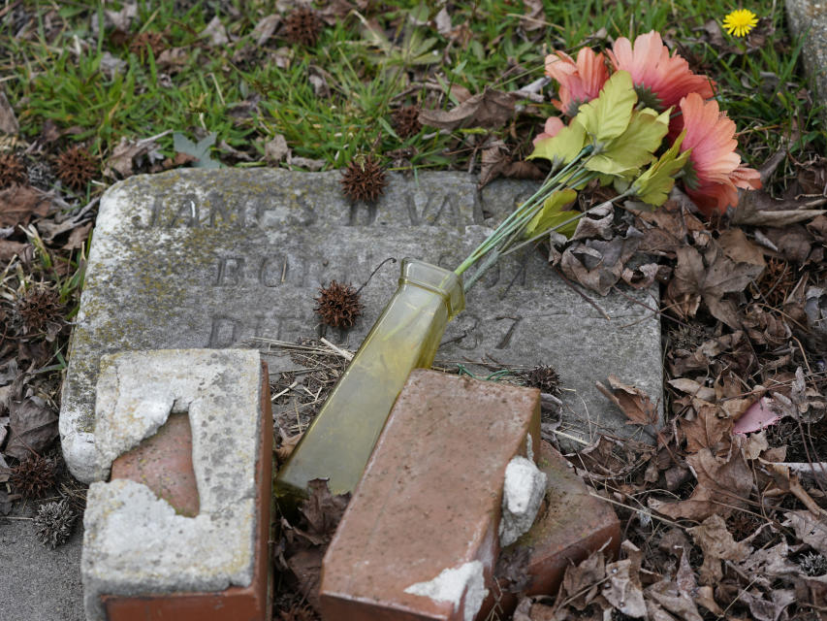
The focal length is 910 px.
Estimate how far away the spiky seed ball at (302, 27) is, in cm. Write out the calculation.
Endpoints: (281, 27), (322, 27)
True size ~ 17.8 cm
Apparent size = 322 - 281 = 41 px
Depth = focal length * true size / apparent size = 910 * 17.8 / 41 = 395.1 cm
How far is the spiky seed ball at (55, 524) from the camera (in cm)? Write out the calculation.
Endpoints: (53, 500), (53, 549)
True size ~ 14.4 cm
Apparent size = 549 - 500 = 49 px
Depth = focal length * true size / apparent size = 910 * 14.4 / 49 = 267.4 cm
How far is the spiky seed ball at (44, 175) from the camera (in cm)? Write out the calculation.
Endpoints: (28, 180), (57, 180)
True size ~ 11.5 cm
Apparent size = 57 - 28 = 29 px
Depth = focal length * true size / apparent size = 910 * 11.5 / 29 = 360.9 cm
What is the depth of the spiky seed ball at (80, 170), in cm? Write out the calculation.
Endpoints: (55, 167), (99, 167)
True size ~ 17.4 cm
Apparent size = 99 - 55 = 44 px
Depth = focal length * true size / apparent size = 910 * 17.4 / 44 = 359.9 cm
